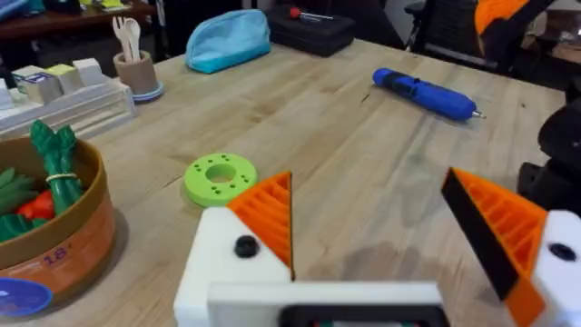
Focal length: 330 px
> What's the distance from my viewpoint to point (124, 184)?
16.0 inches
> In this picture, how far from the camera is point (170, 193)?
15.8 inches
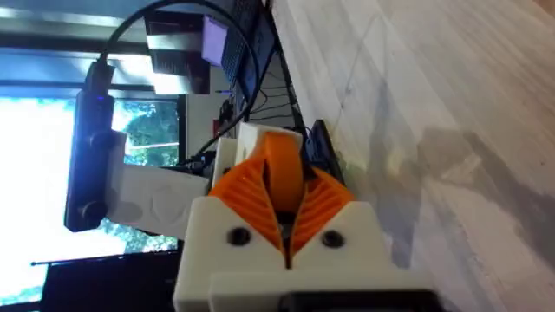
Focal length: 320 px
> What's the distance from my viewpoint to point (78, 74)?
119.9 inches
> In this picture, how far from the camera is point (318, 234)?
5.8 inches
